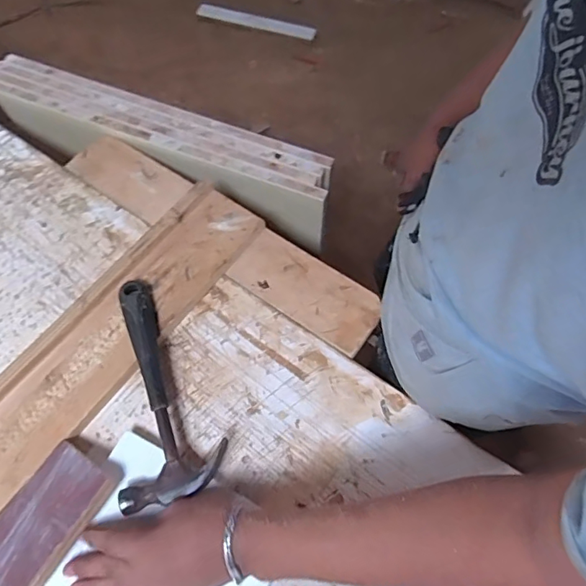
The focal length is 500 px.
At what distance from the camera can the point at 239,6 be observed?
2.41m

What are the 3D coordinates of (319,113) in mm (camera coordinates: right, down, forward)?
(112, -760, 2093)

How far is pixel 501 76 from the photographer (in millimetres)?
336

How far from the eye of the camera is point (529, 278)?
10.91 inches

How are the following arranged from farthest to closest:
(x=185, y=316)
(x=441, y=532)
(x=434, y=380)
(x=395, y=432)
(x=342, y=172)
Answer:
1. (x=342, y=172)
2. (x=185, y=316)
3. (x=395, y=432)
4. (x=434, y=380)
5. (x=441, y=532)

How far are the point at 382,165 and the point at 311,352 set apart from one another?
5.224ft

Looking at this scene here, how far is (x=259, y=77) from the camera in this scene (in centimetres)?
213.2

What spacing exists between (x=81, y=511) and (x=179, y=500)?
9.0cm

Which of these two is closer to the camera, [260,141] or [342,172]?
[260,141]

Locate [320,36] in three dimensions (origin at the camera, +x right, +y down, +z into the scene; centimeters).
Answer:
(12.5, -118.5, 229.0)

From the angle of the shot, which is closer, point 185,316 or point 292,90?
point 185,316

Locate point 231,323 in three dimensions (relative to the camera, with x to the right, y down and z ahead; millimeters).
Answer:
(-75, 37, 609)

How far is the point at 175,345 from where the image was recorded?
594mm

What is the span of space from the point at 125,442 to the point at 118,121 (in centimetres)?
48.6

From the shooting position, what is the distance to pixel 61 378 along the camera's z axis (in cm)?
56.3

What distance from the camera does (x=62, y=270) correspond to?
64.5 cm

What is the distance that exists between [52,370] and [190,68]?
6.170ft

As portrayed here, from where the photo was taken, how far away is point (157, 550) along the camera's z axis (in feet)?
1.42

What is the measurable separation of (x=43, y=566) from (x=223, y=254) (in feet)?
1.23

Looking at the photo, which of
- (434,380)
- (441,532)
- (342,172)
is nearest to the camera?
(441,532)

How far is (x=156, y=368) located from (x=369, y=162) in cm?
166.2

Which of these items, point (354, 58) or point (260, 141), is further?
point (354, 58)

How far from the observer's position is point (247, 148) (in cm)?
73.1
